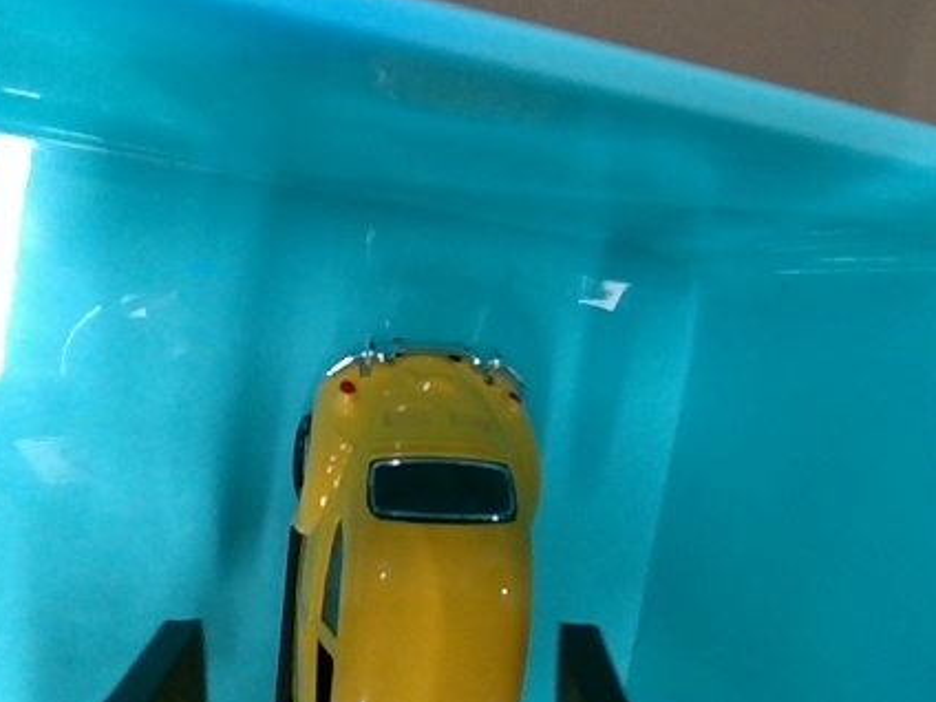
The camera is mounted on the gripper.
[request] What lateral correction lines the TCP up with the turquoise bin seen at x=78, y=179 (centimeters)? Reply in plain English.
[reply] For the fingers to line up with the turquoise bin seen at x=78, y=179, the hand should shift 5.5cm to the left.
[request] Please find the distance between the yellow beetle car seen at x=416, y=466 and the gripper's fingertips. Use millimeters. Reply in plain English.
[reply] The yellow beetle car seen at x=416, y=466 sits 45mm from the gripper's fingertips.
